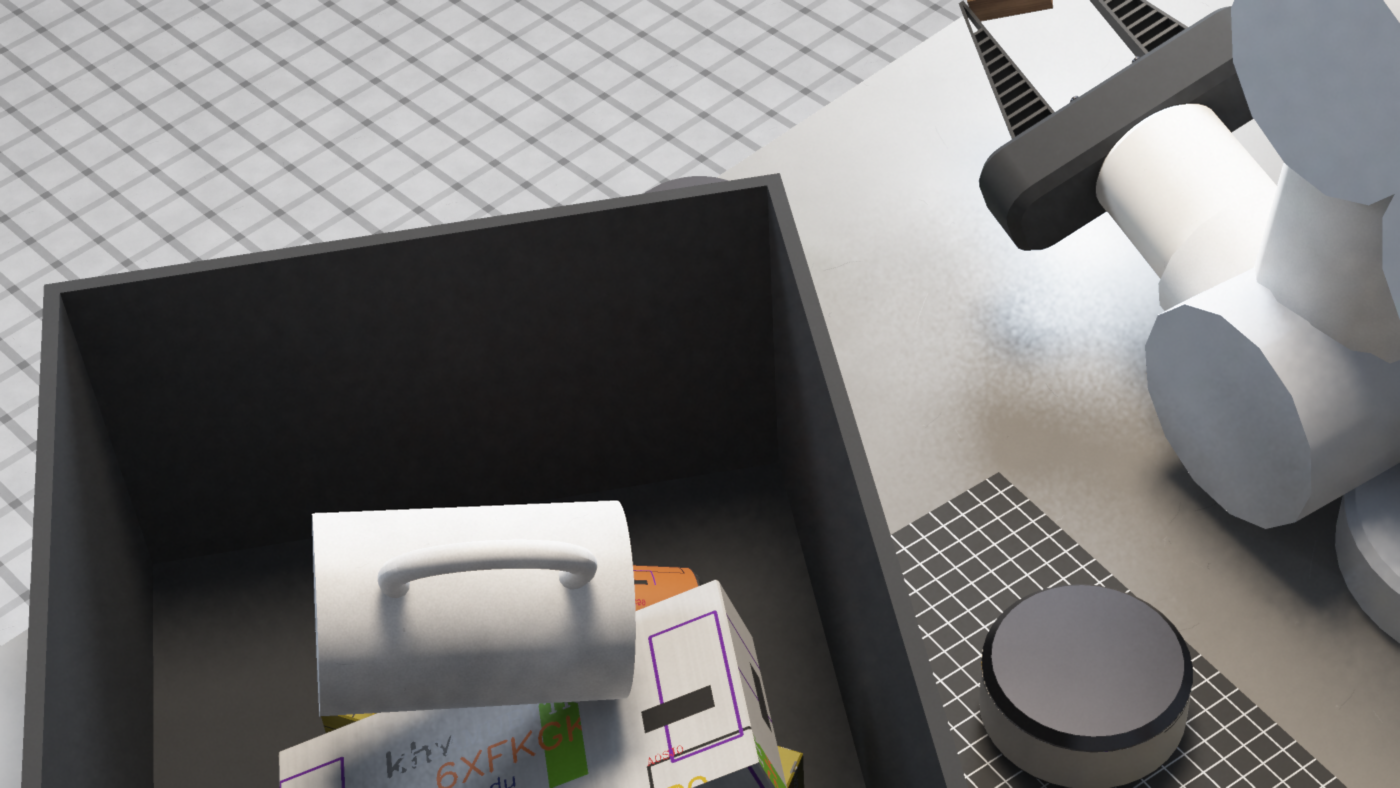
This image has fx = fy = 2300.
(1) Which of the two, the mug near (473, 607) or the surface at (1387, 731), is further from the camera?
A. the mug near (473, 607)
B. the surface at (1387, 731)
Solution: B
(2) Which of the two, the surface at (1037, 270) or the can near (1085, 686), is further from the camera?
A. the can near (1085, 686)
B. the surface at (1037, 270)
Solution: B
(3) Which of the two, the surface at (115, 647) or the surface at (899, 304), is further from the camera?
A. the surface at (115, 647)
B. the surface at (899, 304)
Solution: B
